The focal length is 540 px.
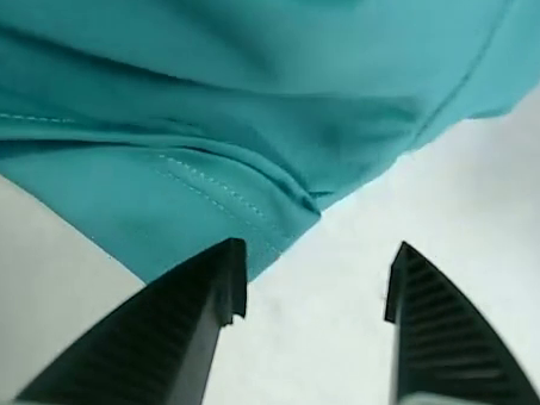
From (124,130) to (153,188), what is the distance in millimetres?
19

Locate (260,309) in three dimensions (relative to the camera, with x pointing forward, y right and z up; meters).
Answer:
(0.176, -0.003, -0.035)

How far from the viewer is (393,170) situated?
0.158 meters

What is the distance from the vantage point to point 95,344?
0.096 metres

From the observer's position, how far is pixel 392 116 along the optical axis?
14.5 centimetres

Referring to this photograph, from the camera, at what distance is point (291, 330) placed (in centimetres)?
17.9

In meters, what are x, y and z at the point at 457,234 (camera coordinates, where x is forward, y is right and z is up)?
(0.165, 0.057, -0.010)

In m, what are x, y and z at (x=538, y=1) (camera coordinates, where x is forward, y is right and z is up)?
(0.137, 0.069, 0.052)

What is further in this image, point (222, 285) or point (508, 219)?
point (508, 219)

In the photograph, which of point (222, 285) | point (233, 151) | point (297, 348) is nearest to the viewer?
point (222, 285)

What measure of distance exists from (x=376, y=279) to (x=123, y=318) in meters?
0.091

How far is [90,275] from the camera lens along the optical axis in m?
0.173

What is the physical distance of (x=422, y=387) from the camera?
84 millimetres

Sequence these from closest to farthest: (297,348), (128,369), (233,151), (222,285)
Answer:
(128,369) → (222,285) → (233,151) → (297,348)

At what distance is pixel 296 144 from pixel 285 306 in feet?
0.185

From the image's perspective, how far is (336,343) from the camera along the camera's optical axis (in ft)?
0.593

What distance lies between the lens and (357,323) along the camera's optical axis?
177 mm

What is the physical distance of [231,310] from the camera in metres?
0.130

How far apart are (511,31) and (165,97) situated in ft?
0.306

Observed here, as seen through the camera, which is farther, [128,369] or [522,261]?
[522,261]

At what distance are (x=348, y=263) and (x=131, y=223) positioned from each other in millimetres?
68

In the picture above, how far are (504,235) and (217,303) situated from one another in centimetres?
9.6

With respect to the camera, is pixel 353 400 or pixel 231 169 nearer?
pixel 231 169
